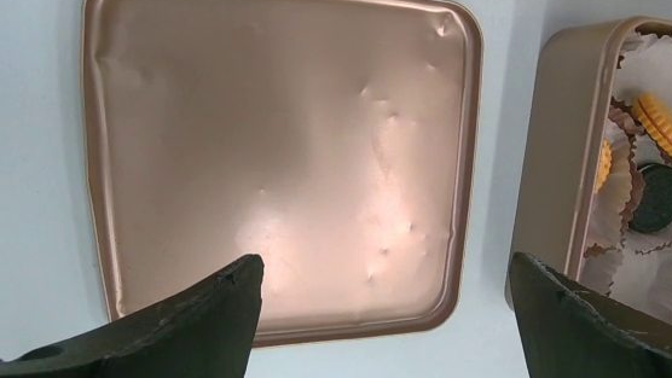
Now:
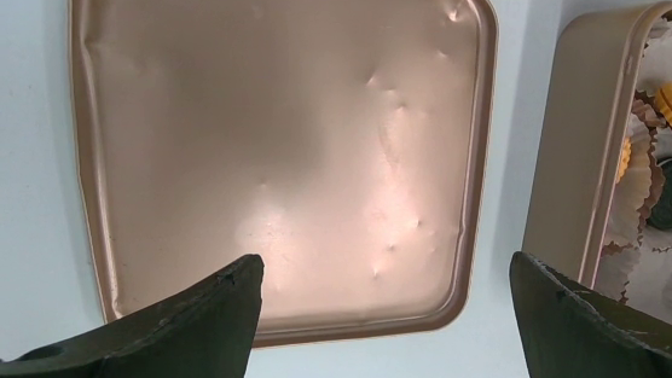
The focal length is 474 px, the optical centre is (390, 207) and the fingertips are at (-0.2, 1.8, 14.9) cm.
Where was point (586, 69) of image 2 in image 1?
[566, 80]
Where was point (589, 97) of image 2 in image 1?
[569, 106]
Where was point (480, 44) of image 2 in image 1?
[466, 57]
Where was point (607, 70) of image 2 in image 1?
[585, 81]
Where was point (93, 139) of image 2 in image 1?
[101, 147]
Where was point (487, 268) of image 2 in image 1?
[477, 271]
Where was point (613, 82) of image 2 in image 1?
[590, 92]
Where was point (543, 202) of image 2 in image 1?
[529, 207]
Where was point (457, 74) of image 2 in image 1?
[446, 85]
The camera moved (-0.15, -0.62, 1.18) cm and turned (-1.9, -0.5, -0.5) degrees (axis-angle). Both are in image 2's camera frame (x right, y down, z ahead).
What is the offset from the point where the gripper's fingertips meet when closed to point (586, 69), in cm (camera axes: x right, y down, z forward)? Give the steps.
Match in image 1: (566, 80)
Lens distortion: small
Corrected for the turn = (566, 80) rotated by (1.9, 0.5, 0.5) degrees = (574, 64)
Disparity in x = 574 − 586 = -12 px
Pixels from centre = 574 − 390 = 184 px
Depth = (focal length × move right − pixels from centre × move ahead) / disparity = (474 × (-0.15) − 184 × 1.18) / (-12) = (-71.1 − 217.12) / (-12) = -288.22 / (-12) = 24.0 cm
Right of the camera = (x − centre x) × depth / focal length = (586 − 390) × 24.0 / 474 = 9.9 cm
Down from the camera = (y − centre y) × depth / focal length = (69 − 207) × 24.0 / 474 = -7.0 cm
From the fingertips = (right, down, depth) − fingertips = (9.9, -7.0, 24.0) − (-0.2, 1.8, 14.9) = (10.1, -8.8, 9.1) cm
Would closing now pinch that exact spot? no
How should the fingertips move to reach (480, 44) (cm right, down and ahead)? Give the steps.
Match in image 1: (466, 57)
Lens distortion: small
Corrected for the turn = (466, 57) rotated by (1.9, 0.5, 0.5) degrees = (473, 40)
Disparity in x = 473 − 480 = -7 px, too small to triangulate
Estimated depth ≈ 24.2 cm
Right of the camera = (x − centre x) × depth / focal length = (480 − 390) × 24.2 / 474 = 4.6 cm
Down from the camera = (y − centre y) × depth / focal length = (44 − 207) × 24.2 / 474 = -8.3 cm
From the fingertips = (right, down, depth) − fingertips = (4.6, -8.3, 24.2) − (-0.2, 1.8, 14.9) = (4.8, -10.1, 9.3) cm
Would closing now pinch that exact spot? no
